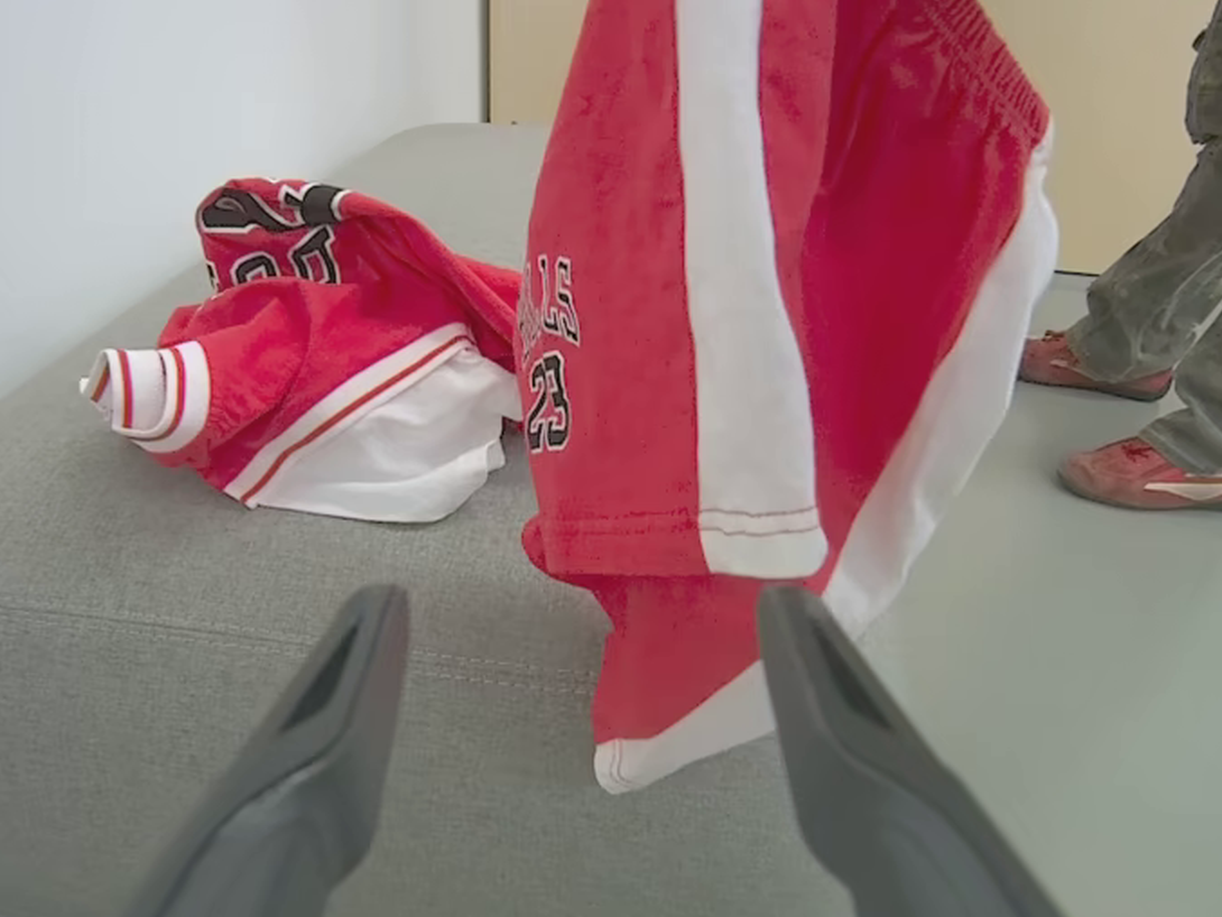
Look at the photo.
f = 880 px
Can I get the width of the jersey at (316, 390)? Tell me briefly.
=> For the jersey at (316, 390), the width is 15.7 cm.
Give me the range from the camera to the jersey at (316, 390). Tell me briefly.
=> Measured from the camera, the jersey at (316, 390) is 39.6 cm away.
